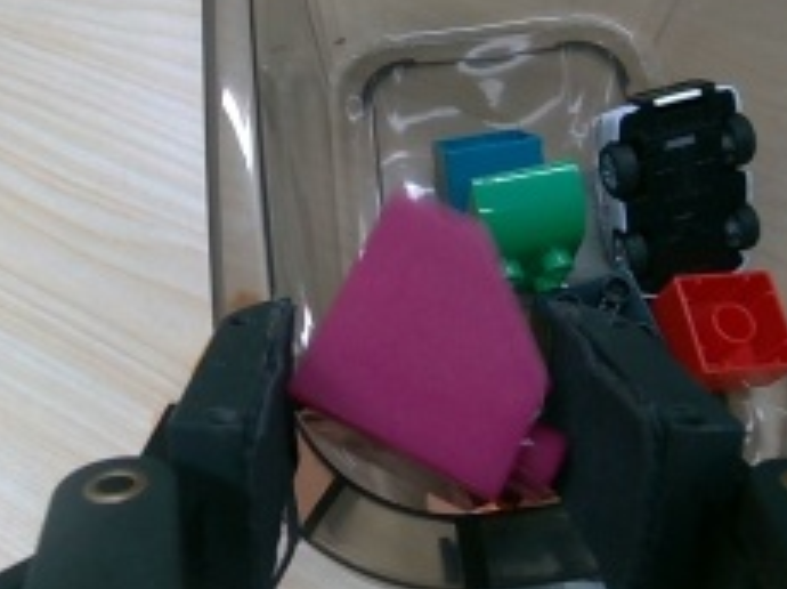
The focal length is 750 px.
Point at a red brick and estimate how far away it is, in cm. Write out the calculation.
Location: (733, 327)
Opposite edges: (706, 276), (746, 385)
Size in the image = sqrt((746 - 706)**2 + (385 - 276)**2) = 116 px
Real size ~ 3.4 cm
Distance from the camera = focal length * real size / size in the image = 750 * 3.4 / 116 = 22.0 cm
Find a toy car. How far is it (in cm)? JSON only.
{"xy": [675, 179], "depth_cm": 22.2}
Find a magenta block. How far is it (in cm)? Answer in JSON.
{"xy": [422, 357], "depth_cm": 8.9}
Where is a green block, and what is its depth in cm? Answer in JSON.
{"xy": [532, 210], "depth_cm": 21.5}
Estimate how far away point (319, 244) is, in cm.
27.1
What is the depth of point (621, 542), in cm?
7.6
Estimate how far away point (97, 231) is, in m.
0.28
